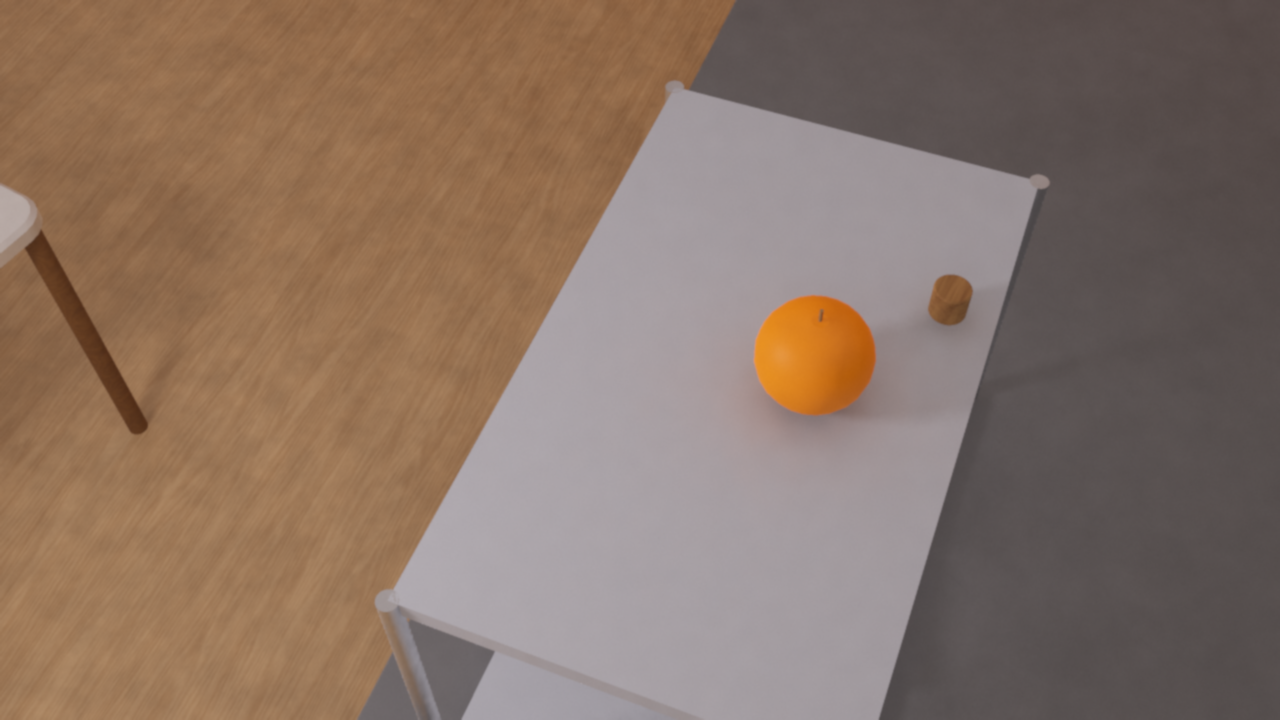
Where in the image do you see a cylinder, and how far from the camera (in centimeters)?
[950, 299], 89.3 centimeters

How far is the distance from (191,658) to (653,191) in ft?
3.619

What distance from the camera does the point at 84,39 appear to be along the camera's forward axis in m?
2.506

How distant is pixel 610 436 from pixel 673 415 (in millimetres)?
44

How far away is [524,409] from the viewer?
87.3 centimetres

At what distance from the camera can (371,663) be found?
1744mm

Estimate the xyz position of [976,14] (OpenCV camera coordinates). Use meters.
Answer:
(0.391, -0.402, 1.536)

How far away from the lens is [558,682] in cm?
103.4

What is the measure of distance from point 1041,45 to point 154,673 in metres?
1.360

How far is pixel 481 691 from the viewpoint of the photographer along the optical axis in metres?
1.030

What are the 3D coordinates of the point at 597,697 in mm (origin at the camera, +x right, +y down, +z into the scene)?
(-33, 262, 1026)

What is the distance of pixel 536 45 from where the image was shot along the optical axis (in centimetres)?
248.4

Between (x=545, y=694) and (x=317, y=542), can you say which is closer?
(x=545, y=694)

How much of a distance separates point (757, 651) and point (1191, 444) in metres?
0.597

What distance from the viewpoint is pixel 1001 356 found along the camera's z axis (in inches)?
48.78

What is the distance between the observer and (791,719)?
744mm

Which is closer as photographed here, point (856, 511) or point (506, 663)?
point (856, 511)

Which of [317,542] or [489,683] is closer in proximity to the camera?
[489,683]
